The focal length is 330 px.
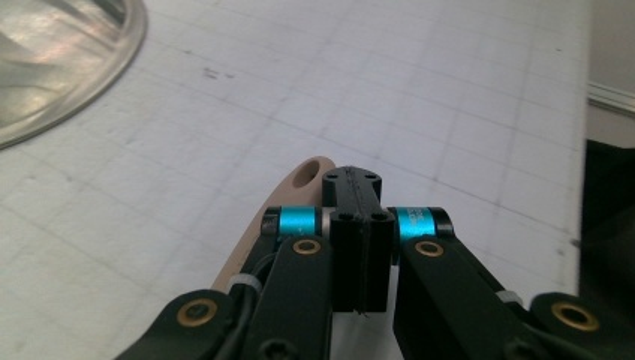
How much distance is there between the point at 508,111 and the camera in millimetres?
145

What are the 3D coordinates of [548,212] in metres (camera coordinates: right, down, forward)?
(0.086, 0.012, 0.118)

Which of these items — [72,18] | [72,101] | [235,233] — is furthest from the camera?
[72,18]

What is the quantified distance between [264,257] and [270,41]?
127 mm

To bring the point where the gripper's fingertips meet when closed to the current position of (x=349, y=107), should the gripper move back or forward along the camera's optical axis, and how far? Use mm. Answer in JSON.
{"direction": "forward", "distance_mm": 31}

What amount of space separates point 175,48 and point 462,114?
0.141 m

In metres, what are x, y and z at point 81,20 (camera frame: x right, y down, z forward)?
(-0.122, -0.082, 0.167)

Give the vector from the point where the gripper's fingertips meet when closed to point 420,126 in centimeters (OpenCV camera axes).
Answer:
(3.4, -2.9, 2.7)

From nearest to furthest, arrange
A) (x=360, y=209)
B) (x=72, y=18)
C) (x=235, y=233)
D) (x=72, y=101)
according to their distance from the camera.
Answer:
(x=360, y=209) < (x=235, y=233) < (x=72, y=101) < (x=72, y=18)

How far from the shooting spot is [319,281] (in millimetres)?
60

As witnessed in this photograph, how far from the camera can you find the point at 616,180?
191 millimetres

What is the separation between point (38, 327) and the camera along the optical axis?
9.7 centimetres

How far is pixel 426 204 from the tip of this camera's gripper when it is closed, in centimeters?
3.1

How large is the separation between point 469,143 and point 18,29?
220 mm

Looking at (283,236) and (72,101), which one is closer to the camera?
(283,236)

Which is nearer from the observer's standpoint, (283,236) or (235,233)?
(283,236)

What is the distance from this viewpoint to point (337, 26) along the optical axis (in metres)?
0.175

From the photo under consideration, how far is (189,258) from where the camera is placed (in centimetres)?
10.8

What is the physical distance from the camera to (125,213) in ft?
0.382

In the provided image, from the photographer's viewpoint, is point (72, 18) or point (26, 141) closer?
point (26, 141)

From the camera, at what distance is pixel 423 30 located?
0.175 meters

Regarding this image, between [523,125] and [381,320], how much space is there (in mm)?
108

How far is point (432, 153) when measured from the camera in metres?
0.132

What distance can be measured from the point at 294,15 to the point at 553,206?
154 mm

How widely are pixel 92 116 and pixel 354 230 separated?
128 mm

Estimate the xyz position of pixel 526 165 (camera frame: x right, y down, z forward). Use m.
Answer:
(0.084, -0.005, 0.129)

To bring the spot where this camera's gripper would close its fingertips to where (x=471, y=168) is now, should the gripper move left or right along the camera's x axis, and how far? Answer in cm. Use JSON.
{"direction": "right", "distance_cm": 5.1}
